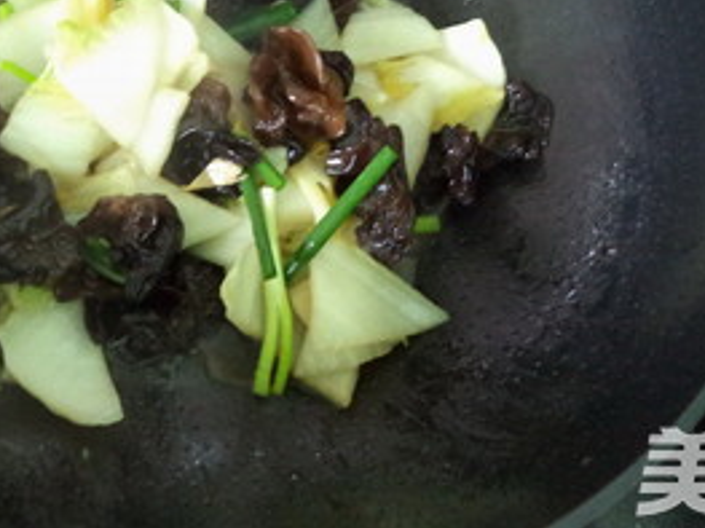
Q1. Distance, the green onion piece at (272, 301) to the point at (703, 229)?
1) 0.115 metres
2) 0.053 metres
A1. 1

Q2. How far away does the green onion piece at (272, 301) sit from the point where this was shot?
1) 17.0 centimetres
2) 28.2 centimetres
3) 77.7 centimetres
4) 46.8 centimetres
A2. 4

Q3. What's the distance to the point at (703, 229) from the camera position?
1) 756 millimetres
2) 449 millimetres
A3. 2

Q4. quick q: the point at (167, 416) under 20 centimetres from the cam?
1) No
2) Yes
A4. 1

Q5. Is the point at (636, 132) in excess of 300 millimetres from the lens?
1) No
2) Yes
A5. 2

